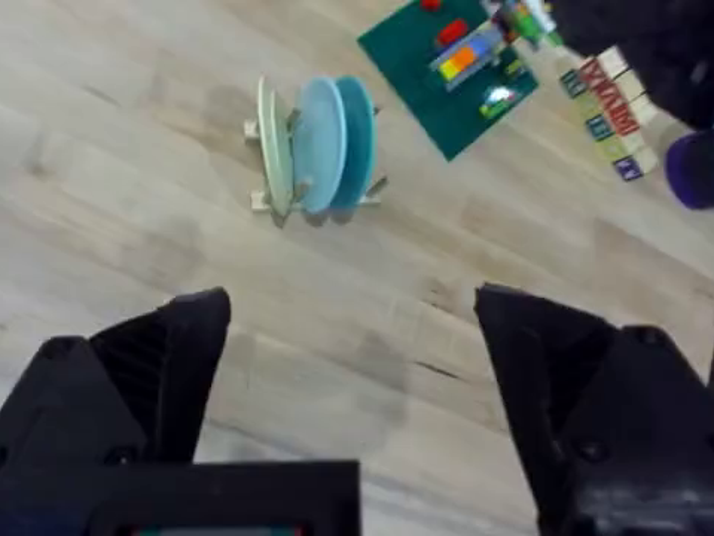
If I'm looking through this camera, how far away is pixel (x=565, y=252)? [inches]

Approximately 24.3 inches

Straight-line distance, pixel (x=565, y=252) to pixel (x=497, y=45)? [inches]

Approximately 9.4 inches

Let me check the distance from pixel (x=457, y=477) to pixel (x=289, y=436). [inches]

Approximately 6.9 inches

